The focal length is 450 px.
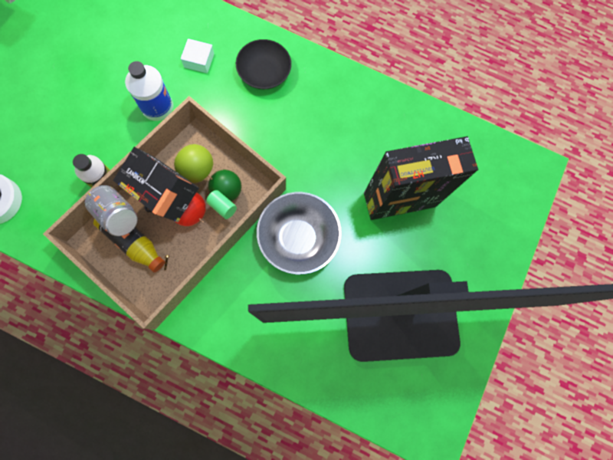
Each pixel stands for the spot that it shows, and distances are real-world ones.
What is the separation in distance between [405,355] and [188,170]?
54.3 cm

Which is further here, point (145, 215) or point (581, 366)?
point (581, 366)

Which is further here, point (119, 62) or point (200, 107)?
point (119, 62)

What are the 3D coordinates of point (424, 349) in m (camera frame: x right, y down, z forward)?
(0.230, 0.232, 0.873)

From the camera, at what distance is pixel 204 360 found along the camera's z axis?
150.8cm

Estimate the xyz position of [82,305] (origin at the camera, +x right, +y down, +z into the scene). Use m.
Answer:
(-0.762, 0.257, 1.532)

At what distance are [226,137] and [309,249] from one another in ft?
0.939

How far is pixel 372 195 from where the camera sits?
2.894ft

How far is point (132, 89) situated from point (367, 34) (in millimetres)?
1243

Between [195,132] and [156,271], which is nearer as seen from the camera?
[156,271]

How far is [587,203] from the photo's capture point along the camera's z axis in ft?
5.590

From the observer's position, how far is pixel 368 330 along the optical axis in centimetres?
87.7

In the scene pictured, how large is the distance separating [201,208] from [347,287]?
325 millimetres

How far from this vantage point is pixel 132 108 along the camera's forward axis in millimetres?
976

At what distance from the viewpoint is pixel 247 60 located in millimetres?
1006

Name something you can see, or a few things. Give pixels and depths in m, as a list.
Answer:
- bottle [89,169]: 0.841 m
- box [155,185]: 0.789 m
- ball [225,184]: 0.873 m
- bowl [299,232]: 0.923 m

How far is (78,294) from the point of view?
1540mm

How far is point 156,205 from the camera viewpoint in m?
0.778
